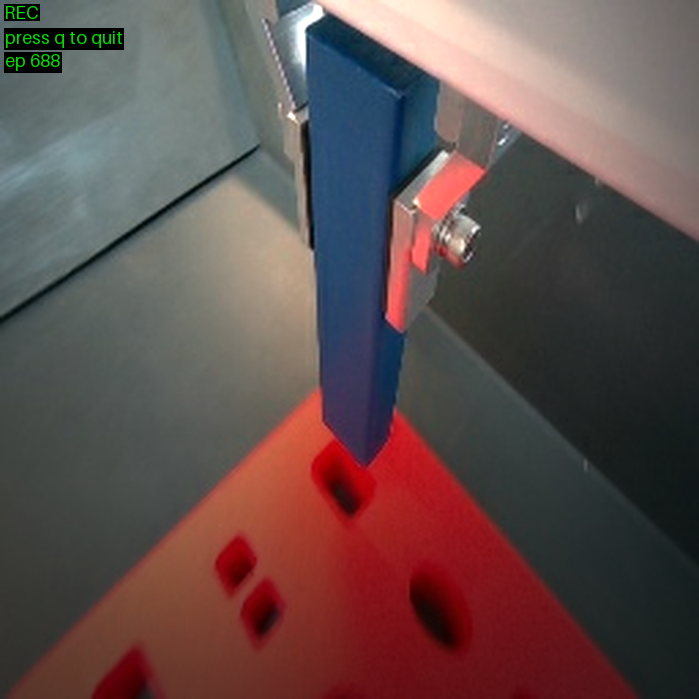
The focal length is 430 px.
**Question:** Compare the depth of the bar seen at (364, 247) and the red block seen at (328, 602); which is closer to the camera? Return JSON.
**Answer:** {"estimate": "bar"}

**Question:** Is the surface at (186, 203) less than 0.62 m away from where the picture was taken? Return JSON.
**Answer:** {"estimate": true}

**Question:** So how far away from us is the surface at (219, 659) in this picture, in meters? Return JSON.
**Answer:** {"estimate_m": 0.212}

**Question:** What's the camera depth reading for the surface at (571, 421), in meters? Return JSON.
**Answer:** {"estimate_m": 0.316}

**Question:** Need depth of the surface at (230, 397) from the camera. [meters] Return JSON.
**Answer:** {"estimate_m": 0.336}

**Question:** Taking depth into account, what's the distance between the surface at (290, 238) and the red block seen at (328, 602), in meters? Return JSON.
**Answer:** {"estimate_m": 0.269}

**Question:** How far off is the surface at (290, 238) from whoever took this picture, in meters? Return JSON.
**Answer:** {"estimate_m": 0.418}

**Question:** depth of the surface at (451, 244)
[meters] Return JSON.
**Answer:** {"estimate_m": 0.111}

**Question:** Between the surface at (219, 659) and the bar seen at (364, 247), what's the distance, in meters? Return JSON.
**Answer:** {"estimate_m": 0.176}

